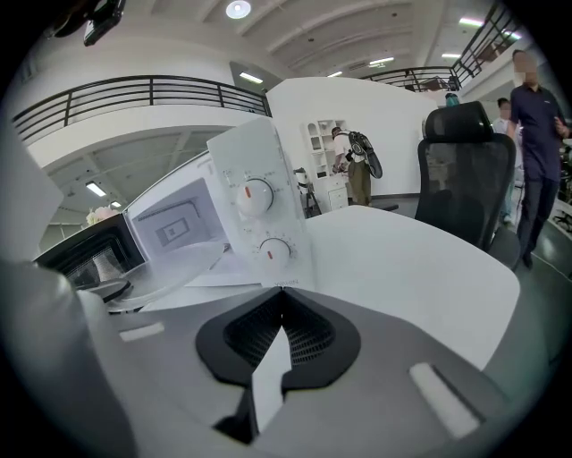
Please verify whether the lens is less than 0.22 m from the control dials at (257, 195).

Yes.

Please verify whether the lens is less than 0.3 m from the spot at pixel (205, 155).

Yes.

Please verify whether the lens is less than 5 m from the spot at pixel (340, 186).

Yes.

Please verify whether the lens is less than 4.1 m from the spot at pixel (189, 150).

Yes.

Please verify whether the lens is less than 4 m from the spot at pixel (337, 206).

Yes.

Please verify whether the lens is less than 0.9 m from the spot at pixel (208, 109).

No.

